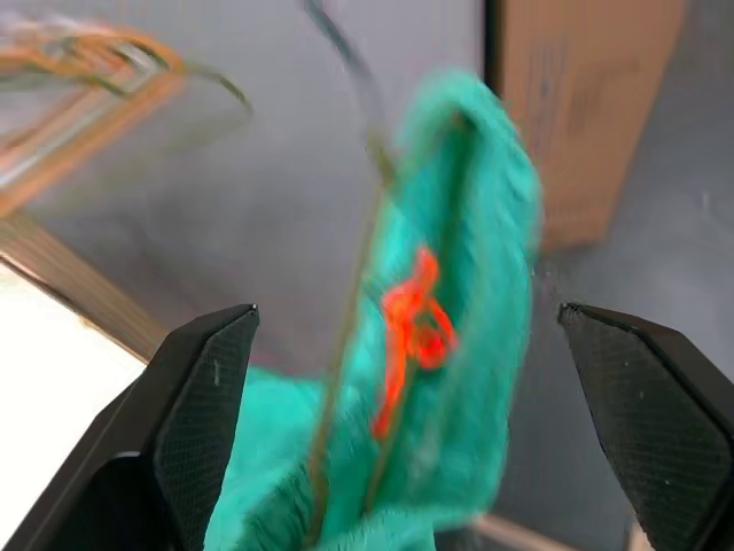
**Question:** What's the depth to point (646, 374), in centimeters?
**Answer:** 7.7 centimeters or so.

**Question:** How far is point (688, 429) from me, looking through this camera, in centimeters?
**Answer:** Maybe 6.8 centimeters.

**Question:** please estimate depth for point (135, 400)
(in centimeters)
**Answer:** Approximately 6.7 centimeters.

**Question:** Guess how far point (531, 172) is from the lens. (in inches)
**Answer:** I'd say 4.8 inches.

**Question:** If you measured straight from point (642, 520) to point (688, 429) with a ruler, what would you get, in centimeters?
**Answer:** It's about 1.9 centimeters.

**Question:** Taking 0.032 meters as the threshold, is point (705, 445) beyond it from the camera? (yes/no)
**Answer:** Yes.

